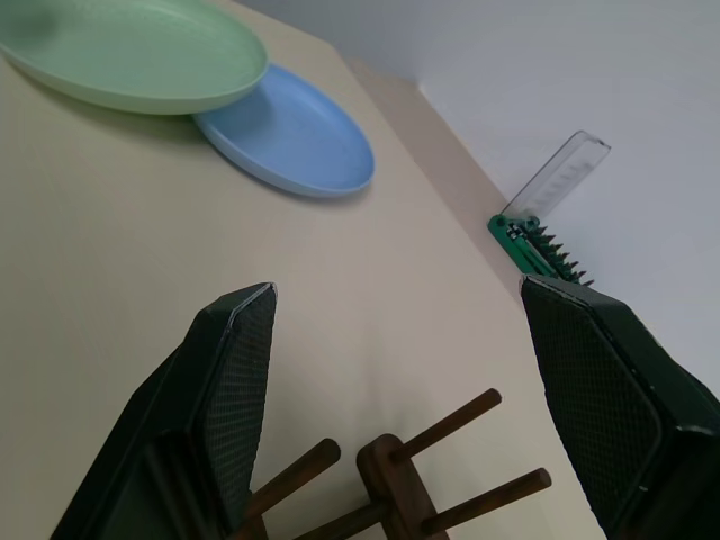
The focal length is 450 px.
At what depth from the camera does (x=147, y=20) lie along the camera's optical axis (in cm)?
37.6

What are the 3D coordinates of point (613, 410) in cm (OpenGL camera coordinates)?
(3.9, -2.1, -6.7)

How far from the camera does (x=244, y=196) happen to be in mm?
325

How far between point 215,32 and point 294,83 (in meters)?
0.089

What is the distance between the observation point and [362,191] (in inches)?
17.33

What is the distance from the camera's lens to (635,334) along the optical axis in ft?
0.225

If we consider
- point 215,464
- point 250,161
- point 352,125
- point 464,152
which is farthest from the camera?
point 464,152

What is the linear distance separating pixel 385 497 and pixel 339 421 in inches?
1.88

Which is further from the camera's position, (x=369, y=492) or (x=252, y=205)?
(x=252, y=205)

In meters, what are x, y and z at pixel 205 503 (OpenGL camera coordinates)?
(-0.022, -0.034, -0.065)

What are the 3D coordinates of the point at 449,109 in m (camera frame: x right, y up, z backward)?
(0.155, 0.273, -0.749)

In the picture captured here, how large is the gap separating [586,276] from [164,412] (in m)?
0.665

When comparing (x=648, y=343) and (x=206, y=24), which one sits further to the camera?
(x=206, y=24)

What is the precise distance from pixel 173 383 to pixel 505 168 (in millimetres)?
700

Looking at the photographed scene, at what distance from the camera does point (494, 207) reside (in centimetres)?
64.7

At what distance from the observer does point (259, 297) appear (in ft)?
0.292

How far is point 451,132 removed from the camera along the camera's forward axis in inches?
29.64

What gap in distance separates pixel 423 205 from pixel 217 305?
0.444 metres

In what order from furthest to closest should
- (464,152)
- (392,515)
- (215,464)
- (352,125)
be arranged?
(464,152) → (352,125) → (392,515) → (215,464)

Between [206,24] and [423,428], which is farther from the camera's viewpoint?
[206,24]

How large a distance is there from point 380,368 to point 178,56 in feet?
0.962

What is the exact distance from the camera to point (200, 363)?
6.7 cm

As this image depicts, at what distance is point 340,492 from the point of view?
0.752 ft
